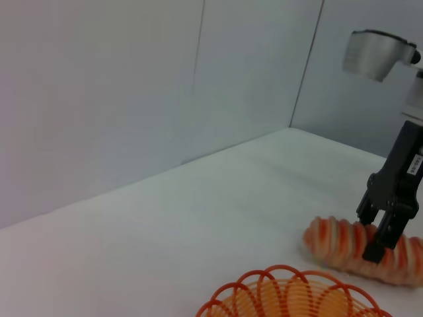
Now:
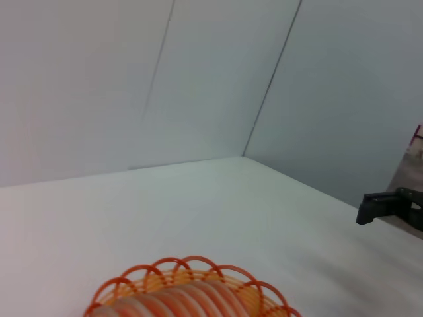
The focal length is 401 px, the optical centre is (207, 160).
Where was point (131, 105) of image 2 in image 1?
[178, 102]
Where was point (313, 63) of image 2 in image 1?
[355, 19]
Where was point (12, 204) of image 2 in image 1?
[85, 222]
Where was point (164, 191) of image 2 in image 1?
[221, 183]
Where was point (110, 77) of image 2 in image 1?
[155, 80]
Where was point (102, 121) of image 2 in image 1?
[153, 125]
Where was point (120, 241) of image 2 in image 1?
[192, 246]
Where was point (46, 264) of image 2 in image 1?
[131, 283]
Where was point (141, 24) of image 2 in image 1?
[179, 19]
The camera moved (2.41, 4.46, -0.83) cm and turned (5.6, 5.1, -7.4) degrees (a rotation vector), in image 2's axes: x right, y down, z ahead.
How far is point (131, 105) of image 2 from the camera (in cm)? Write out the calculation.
Match in image 1: (178, 102)
Lens distortion: small
Without the rotation = (178, 102) rotated by (-5.6, -5.1, 7.4) degrees = (148, 136)
Disparity in y = 136 - 105 = 31 px
Pixels from centre = 136 - 160 = -24 px
Depth = (focal length · move down - pixels from centre · move ahead) / disparity = (401 · 4.46 - (-24) · (-0.83)) / 31 = (1788.46 - 19.92) / 31 = 1768.54 / 31 = 57.0 cm
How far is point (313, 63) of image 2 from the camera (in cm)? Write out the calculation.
Match in image 1: (355, 19)
Lens distortion: small
Without the rotation = (355, 19) rotated by (-5.6, -5.1, 7.4) degrees = (326, 82)
Disparity in y = 82 - 63 = 19 px
Pixels from centre = 82 - 160 = -78 px
Depth = (focal length · move down - pixels from centre · move ahead) / disparity = (401 · 4.46 - (-78) · (-0.83)) / 19 = (1788.46 - 64.74) / 19 = 1723.72 / 19 = 90.7 cm
